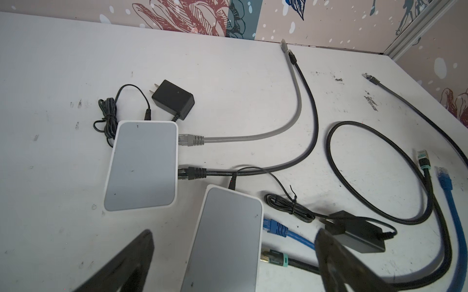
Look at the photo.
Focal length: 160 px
In a mirrored copy of the camera image, which side of the black plug at (x=192, y=173) would the seated blue plug at (x=275, y=227) appear on: left or right?
A. right B. left
B
Treating the image as a 2D array with row 0 at the bottom, is the seated blue plug at (x=275, y=227) in a higher-numbered row than the grey plug at (x=191, y=140)?
A. yes B. no
B
To stop the grey plug at (x=191, y=140) from being pushed sideways into the seated blue plug at (x=275, y=227), which side of the grey plug at (x=191, y=140) should a stopper go on, right or left, as the camera sees it?
A. right B. left
A
Measuring the gap starting at the black plug at (x=192, y=173) and ending at the gripper, which direction would the ruler point, from the camera's view, left or right?
A. right B. left
A
